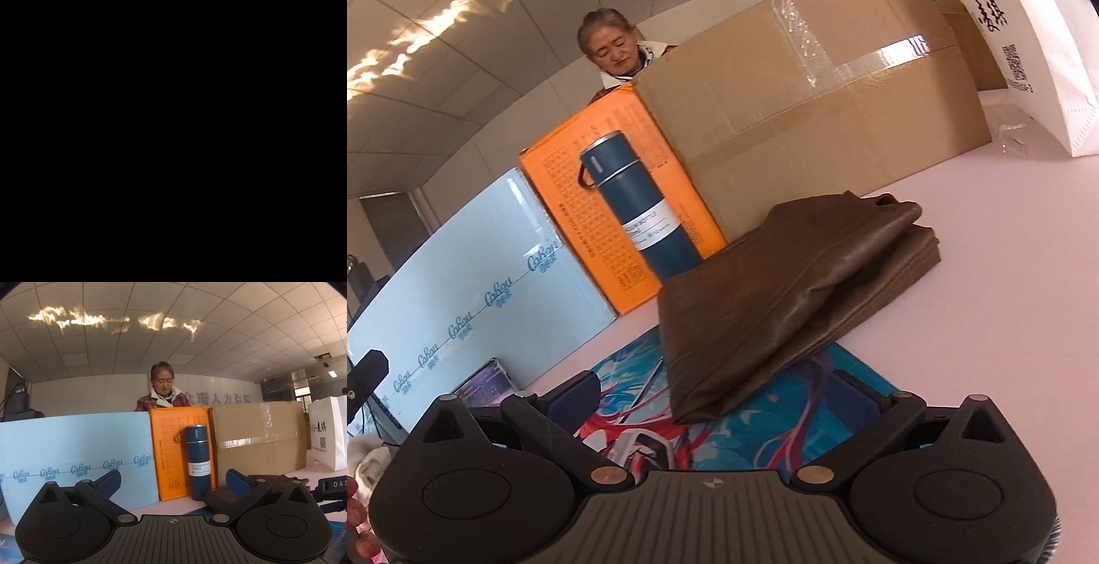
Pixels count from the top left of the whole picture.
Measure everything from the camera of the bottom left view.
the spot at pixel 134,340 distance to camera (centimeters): 256.2
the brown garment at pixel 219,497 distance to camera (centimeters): 37.0
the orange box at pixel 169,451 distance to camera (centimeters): 49.6
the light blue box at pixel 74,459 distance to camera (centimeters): 34.6
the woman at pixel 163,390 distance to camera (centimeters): 116.8
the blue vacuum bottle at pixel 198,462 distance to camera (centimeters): 45.2
